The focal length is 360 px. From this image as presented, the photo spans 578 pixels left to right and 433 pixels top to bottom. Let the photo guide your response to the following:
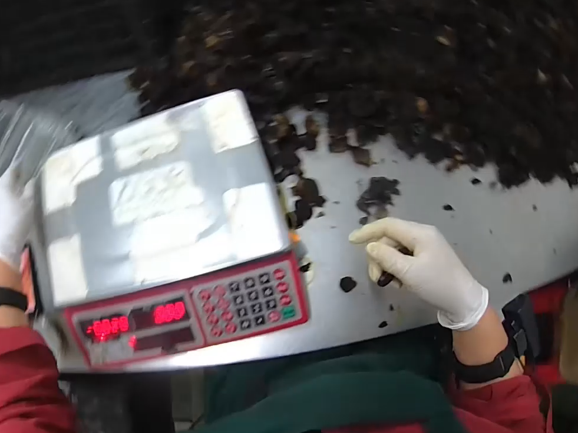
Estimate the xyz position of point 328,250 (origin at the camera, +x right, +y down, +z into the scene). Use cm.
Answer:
(5.6, 4.7, 50.3)

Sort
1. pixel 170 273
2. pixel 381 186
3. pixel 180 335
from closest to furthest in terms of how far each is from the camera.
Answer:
pixel 170 273
pixel 180 335
pixel 381 186

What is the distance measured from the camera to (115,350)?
0.41 m

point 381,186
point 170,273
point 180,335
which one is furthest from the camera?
point 381,186

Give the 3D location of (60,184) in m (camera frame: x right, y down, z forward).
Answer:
(-0.296, -0.043, 0.406)

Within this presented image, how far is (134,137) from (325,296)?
33.0 cm

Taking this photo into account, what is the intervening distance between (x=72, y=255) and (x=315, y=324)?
32.9cm

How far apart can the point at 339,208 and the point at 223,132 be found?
0.20 m

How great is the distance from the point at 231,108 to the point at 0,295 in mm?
358

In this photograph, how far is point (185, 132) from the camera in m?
0.43

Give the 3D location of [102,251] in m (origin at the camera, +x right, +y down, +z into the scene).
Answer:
(-0.214, 0.042, 0.379)

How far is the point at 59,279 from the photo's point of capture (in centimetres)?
36.8

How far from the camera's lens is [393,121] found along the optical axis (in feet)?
1.80

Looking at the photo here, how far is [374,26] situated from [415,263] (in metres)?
0.38

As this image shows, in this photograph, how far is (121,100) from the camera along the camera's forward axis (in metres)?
0.56

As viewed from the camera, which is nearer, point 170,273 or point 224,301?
point 170,273

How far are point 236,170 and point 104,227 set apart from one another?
0.17 m

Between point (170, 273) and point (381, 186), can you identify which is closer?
point (170, 273)

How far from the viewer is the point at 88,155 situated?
0.42 meters

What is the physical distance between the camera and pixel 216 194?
405 millimetres

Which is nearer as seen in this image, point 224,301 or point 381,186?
point 224,301

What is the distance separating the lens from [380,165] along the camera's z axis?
1.788 feet

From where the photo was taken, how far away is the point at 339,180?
1.762 ft
